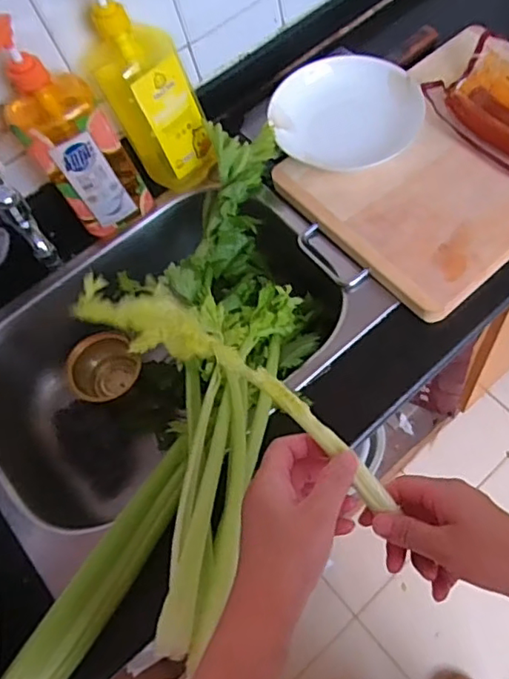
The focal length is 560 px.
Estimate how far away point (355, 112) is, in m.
0.72
